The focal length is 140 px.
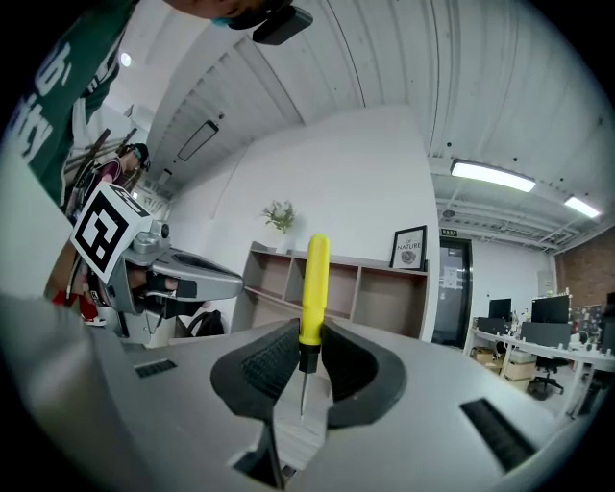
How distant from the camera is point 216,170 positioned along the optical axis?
207.5cm

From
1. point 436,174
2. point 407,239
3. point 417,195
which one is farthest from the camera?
point 436,174

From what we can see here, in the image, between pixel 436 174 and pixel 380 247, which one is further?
pixel 436 174

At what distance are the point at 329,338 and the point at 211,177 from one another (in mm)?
2895

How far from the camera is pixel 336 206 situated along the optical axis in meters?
0.849

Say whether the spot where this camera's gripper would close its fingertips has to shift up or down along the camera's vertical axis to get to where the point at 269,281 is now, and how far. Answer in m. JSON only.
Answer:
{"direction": "down", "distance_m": 0.155}

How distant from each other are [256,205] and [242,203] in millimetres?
222

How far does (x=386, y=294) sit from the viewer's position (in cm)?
59.4

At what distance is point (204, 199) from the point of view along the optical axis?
1.867 meters

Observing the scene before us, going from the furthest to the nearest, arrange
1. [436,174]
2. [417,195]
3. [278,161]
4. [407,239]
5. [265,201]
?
[436,174], [278,161], [265,201], [417,195], [407,239]

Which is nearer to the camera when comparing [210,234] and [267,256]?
[267,256]

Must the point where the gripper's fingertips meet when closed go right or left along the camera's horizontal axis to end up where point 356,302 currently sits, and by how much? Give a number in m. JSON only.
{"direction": "right", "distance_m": 0.181}

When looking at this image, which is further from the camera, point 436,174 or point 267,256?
point 436,174

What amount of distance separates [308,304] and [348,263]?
0.494m

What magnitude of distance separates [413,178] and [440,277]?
3.183m

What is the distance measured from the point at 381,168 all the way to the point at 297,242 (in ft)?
2.322

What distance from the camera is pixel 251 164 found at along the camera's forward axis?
152.2 centimetres

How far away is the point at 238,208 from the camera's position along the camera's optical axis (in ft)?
4.285

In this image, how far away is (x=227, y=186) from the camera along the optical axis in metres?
1.606

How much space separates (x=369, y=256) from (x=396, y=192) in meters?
0.398

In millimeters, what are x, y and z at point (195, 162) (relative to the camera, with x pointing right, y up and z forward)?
(-2437, 1812, 2381)

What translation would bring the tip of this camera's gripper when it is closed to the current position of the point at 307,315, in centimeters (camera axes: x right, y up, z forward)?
(0.5, -0.1, 0.3)

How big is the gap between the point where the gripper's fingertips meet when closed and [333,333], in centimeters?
3.1

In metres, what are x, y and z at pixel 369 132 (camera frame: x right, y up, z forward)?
(0.480, 0.931, 0.945)

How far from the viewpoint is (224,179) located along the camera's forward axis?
5.746 ft

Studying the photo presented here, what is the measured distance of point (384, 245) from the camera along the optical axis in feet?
2.179

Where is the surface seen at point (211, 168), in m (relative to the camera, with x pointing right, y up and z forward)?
(-1.865, 1.508, 2.275)
